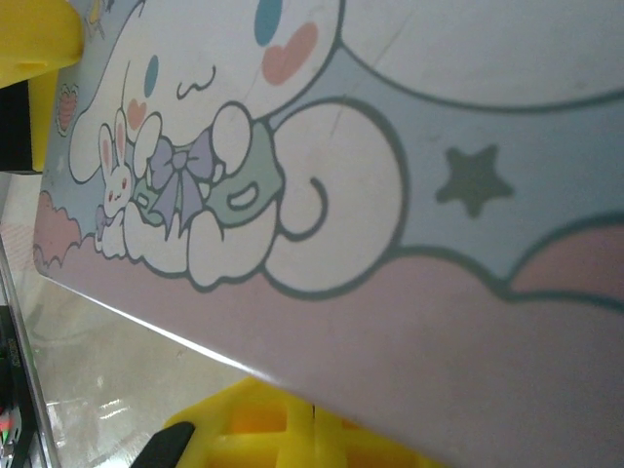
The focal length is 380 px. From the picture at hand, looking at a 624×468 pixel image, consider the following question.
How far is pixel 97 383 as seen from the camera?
253mm

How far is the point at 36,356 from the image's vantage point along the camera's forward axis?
0.354m

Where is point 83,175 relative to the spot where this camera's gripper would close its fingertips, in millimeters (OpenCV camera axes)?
(-59, -51, 5)

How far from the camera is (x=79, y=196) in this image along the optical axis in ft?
0.322

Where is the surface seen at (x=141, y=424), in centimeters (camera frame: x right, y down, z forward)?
(-9.0, 10.3, 20.7)

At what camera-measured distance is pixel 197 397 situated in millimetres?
175

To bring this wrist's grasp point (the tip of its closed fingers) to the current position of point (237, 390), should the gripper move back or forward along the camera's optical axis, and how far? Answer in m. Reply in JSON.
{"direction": "back", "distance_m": 0.018}

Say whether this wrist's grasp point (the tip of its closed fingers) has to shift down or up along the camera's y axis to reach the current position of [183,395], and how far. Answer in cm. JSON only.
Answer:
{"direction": "down", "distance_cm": 4.2}

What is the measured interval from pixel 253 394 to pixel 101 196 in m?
0.058

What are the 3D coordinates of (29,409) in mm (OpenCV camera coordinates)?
(-249, 156, 340)

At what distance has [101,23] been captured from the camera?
0.097 metres

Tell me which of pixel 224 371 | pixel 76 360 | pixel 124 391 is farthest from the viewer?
pixel 76 360

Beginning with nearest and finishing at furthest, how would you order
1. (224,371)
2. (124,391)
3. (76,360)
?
1. (224,371)
2. (124,391)
3. (76,360)

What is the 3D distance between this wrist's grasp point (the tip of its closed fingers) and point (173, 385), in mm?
125

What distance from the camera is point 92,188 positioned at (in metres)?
0.094

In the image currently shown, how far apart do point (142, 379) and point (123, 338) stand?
35mm

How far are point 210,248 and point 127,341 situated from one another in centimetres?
19.9

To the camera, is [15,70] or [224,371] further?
[224,371]

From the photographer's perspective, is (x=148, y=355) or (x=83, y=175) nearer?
(x=83, y=175)

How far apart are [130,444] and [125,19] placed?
0.216 meters

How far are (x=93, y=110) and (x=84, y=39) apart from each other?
0.079 feet

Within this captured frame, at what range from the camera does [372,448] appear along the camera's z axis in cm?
5.9

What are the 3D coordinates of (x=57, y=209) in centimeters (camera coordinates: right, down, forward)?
(-7.1, -0.7, 10.7)

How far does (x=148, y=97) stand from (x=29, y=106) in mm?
138

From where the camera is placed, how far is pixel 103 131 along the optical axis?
0.092m

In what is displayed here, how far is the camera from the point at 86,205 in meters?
0.095

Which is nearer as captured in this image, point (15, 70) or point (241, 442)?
point (241, 442)
